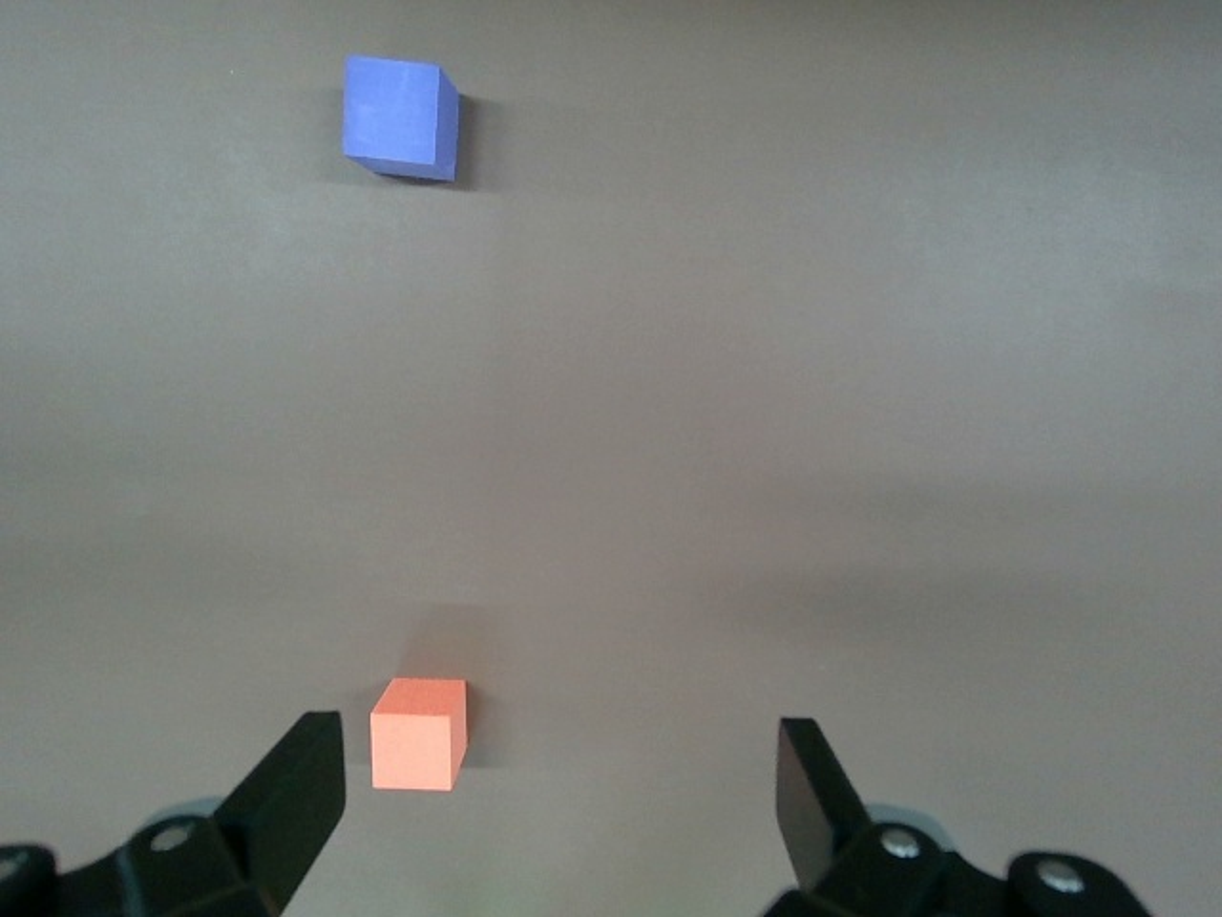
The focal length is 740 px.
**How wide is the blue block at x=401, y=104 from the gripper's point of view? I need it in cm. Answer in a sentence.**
To fit around the blue block at x=401, y=104, the fingers should spread 7.2cm.

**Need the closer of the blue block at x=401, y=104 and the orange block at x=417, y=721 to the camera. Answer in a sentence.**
Between the blue block at x=401, y=104 and the orange block at x=417, y=721, the one that comes first in depth is the blue block.

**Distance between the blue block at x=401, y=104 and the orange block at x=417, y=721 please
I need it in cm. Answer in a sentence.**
The straight-line distance between the blue block at x=401, y=104 and the orange block at x=417, y=721 is 43.1cm.

